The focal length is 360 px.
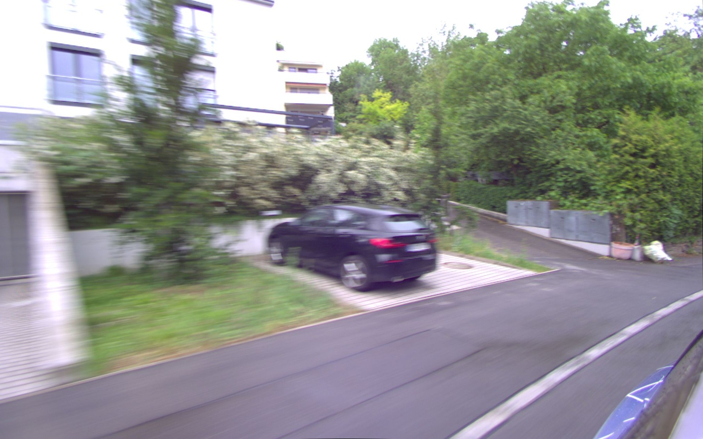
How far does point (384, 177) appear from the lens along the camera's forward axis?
38.0ft

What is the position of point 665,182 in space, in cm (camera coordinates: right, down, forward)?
(1041, -103, 1188)

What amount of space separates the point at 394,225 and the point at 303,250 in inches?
130

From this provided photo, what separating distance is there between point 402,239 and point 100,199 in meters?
6.44

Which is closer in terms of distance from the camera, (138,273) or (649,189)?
(138,273)

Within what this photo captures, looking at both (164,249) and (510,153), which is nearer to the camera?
(164,249)

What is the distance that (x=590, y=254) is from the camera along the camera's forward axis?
11.9 m

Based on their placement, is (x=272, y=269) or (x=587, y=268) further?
(x=587, y=268)

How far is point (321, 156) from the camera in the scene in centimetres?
1062

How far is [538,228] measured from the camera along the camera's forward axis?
14884 millimetres

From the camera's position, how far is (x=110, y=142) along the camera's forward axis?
653 cm

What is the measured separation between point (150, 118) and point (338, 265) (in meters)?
4.12

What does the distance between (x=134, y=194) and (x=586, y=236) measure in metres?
13.8

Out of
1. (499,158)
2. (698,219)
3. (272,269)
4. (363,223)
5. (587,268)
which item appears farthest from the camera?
(499,158)

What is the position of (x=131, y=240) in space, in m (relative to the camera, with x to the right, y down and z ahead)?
(-4.11, 0.46, 6.96)

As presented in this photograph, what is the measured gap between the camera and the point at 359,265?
631cm

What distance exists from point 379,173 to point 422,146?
338cm

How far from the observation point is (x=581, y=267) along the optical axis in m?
9.15

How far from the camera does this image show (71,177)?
731 centimetres

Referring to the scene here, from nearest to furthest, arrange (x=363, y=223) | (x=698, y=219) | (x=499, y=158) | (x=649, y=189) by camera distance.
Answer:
(x=363, y=223) → (x=649, y=189) → (x=698, y=219) → (x=499, y=158)

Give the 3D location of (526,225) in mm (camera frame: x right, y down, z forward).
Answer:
(7700, 402, 15595)

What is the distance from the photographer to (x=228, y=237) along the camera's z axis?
862cm

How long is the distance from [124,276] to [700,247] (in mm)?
19008
